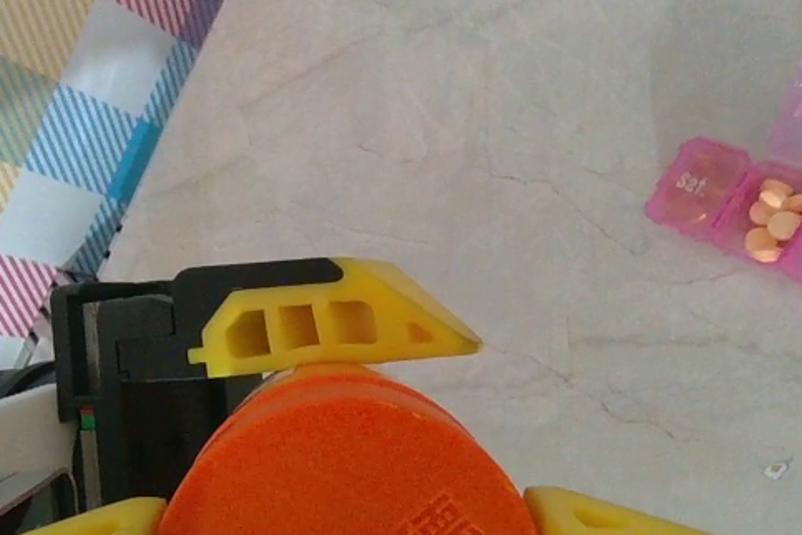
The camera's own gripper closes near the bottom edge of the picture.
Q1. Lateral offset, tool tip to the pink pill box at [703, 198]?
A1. Roughly 6 in right for the pink pill box at [703, 198].

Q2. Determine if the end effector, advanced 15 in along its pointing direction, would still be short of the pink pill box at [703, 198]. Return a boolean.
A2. false

